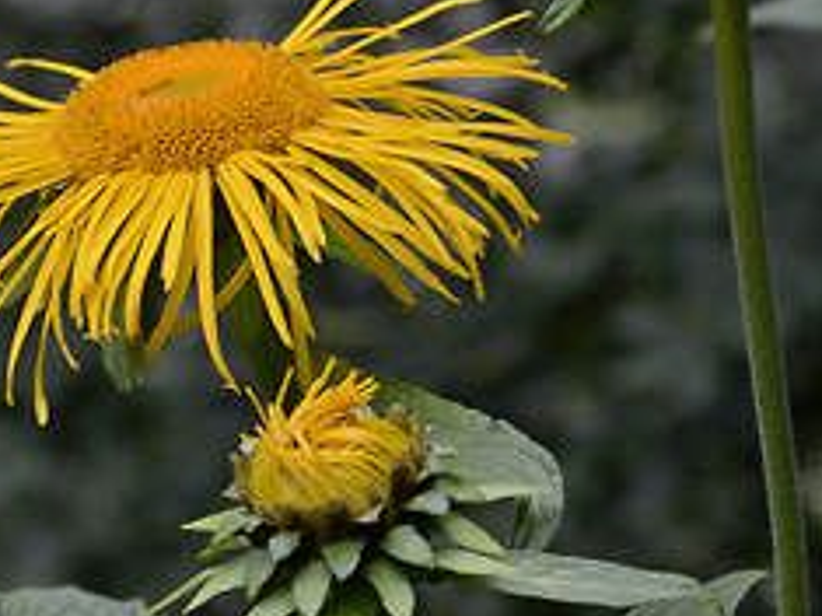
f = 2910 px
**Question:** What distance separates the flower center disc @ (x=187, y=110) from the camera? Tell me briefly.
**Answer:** Approximately 26.6 centimetres.

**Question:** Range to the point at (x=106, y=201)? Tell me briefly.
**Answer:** I'd estimate 26.2 centimetres.

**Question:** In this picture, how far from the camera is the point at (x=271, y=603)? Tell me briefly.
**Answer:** Maybe 25.2 centimetres.

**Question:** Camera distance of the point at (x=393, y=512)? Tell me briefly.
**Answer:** It's about 25.3 centimetres away.

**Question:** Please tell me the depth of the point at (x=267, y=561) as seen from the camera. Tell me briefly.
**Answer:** It's about 25.2 centimetres away.

